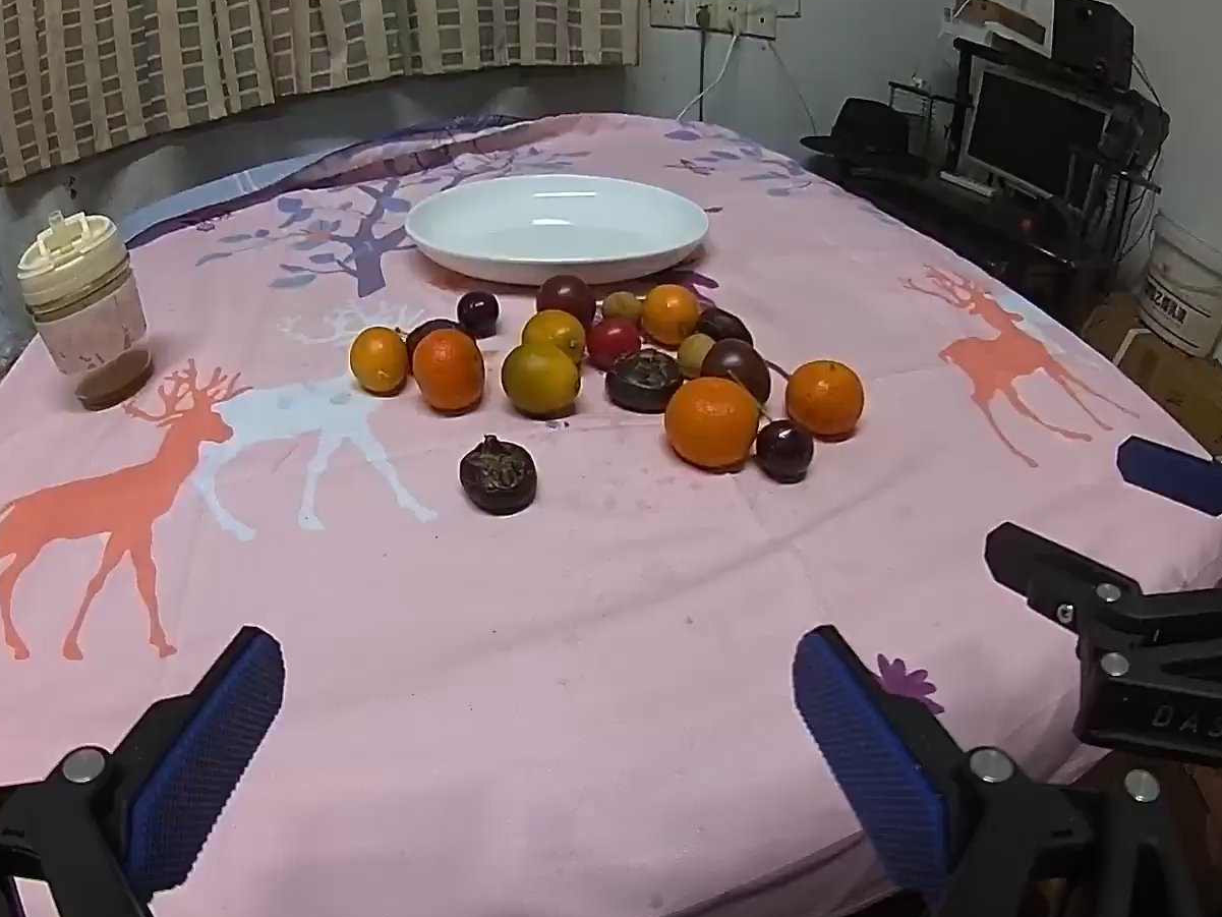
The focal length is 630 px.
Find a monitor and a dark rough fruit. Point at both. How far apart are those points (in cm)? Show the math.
Monitor: pixel (1023, 132), depth ≈ 105.4 cm
Dark rough fruit: pixel (497, 472), depth ≈ 27.2 cm
Difference in the image plane ≈ 149.1 cm
Depth difference = 105.4 - 27.2 = 78.2 cm
Straight-line distance = √(difference in the image plane² + depth difference²) = √(149.1² + 78.2²) = 168.4 cm
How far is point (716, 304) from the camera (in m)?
0.431
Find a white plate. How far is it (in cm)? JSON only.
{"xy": [508, 229], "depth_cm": 54.7}
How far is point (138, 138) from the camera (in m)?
0.999
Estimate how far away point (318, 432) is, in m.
0.326
